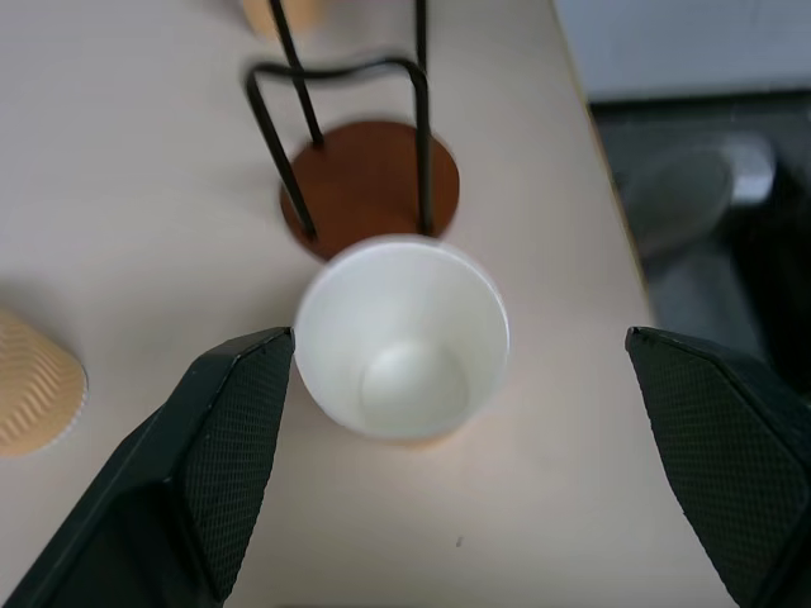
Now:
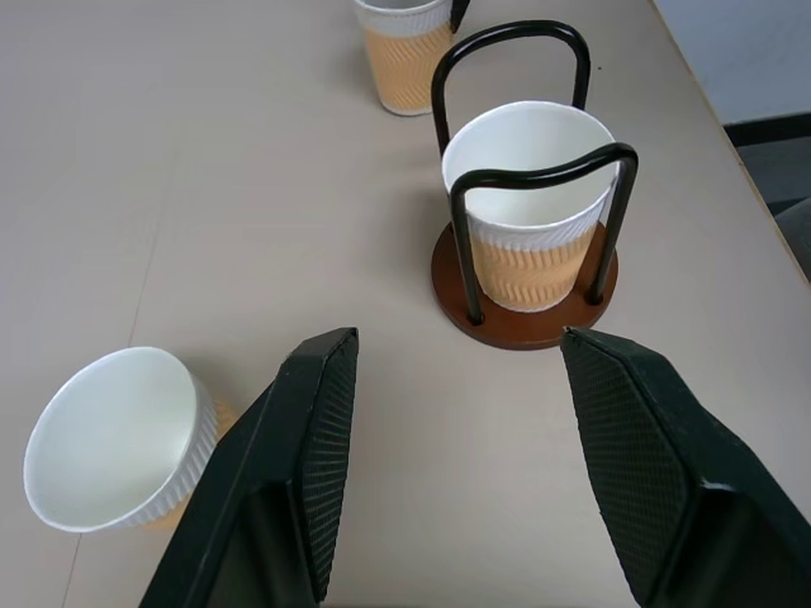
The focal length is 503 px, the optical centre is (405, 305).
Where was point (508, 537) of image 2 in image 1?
[334, 457]
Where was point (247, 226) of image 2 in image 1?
[93, 140]
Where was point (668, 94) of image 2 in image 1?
[538, 37]
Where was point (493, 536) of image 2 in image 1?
[320, 456]
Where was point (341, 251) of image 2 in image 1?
[193, 173]
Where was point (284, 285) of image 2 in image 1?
[129, 206]
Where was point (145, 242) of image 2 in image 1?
out of view
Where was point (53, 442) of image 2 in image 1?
out of view
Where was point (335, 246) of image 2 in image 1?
[187, 167]
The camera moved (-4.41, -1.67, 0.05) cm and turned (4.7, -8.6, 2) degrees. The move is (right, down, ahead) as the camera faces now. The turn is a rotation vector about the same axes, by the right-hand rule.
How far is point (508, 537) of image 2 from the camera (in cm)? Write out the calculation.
Same point in image 1: (334, 457)
Lens distortion: small
With the camera's turn undone = (334, 457) rotated by (-4.7, 8.6, -2) degrees = (415, 503)
Disparity in x = 415 − 508 = -93 px
Pixels from centre = 415 − 405 = 10 px
Depth = (focal length × move right − pixels from centre × move ahead) / disparity = (503 × (-4.41) − 10 × 0.05) / (-93) = (-2218.23 − 0.5) / (-93) = -2218.73 / (-93) = 23.9 cm
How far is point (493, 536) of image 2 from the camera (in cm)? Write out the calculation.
Same point in image 1: (320, 456)
Lens distortion: small
With the camera's turn undone = (320, 456) rotated by (-4.7, 8.6, -2) degrees = (401, 502)
Disparity in x = 401 − 493 = -92 px
Pixels from centre = 401 − 405 = -4 px
Depth = (focal length × move right − pixels from centre × move ahead) / disparity = (503 × (-4.41) − (-4) × 0.05) / (-92) = (-2218.23 − (-0.2)) / (-92) = -2218.03 / (-92) = 24.1 cm
